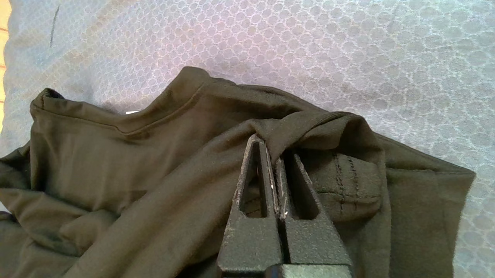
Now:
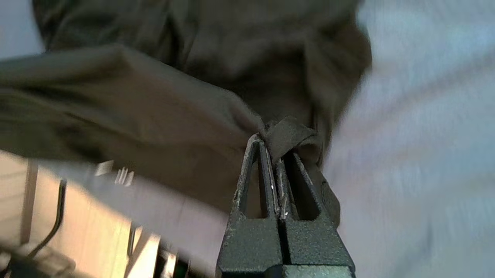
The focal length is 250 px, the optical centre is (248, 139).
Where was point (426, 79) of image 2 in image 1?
out of view
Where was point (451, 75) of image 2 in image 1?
out of view
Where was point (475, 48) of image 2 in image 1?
out of view
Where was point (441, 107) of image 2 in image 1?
out of view
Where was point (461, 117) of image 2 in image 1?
out of view
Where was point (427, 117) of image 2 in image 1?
out of view
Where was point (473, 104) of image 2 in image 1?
out of view
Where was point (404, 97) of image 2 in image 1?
out of view
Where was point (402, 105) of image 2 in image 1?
out of view
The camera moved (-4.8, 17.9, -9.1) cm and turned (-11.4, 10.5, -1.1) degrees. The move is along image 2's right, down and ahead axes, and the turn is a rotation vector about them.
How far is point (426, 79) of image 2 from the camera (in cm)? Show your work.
In image 1: out of view, so can't triangulate
Estimated depth ~ 22.8 cm
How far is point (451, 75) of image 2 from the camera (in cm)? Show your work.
In image 1: out of view, so can't triangulate
Estimated depth ~ 22.1 cm
